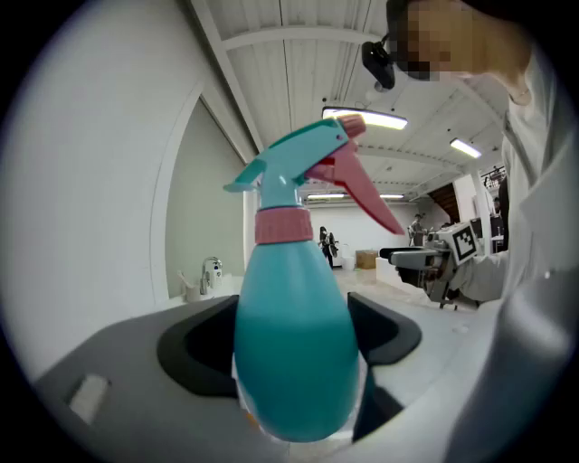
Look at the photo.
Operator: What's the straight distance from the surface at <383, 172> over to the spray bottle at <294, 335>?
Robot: About 414.9cm
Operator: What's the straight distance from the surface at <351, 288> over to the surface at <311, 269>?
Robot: About 326.9cm
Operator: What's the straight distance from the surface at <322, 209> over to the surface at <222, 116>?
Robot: About 416.1cm
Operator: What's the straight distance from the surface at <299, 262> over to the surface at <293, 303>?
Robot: About 2.0cm
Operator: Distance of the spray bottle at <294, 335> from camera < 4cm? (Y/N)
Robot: N
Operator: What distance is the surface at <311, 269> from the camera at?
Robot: About 6.8cm
